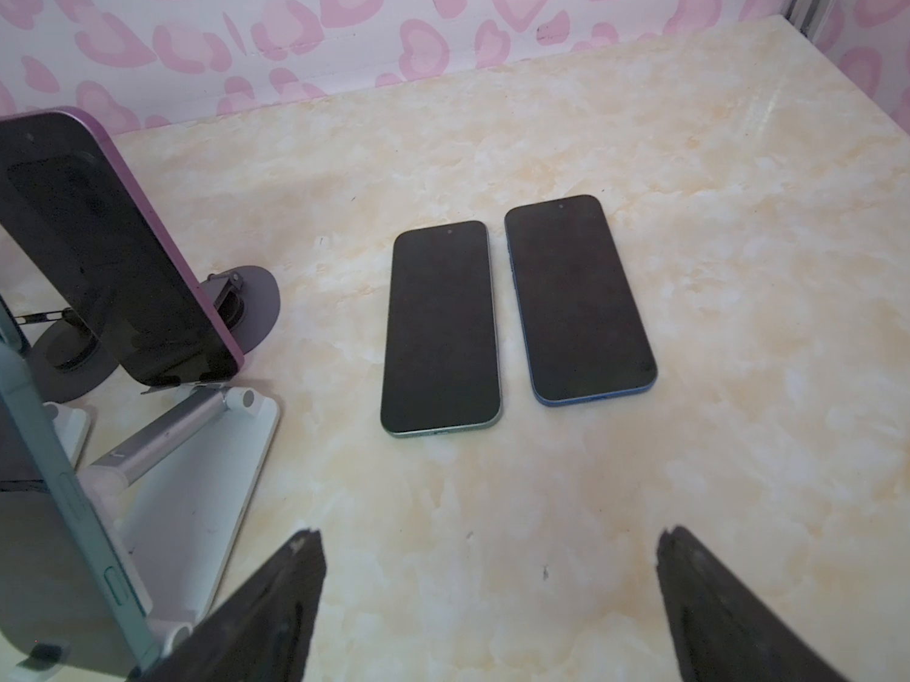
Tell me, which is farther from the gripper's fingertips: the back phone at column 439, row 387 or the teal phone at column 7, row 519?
The teal phone.
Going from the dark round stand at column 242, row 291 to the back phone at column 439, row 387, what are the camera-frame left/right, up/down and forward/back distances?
Right: 0.157 m, down: 0.057 m, back: 0.069 m.
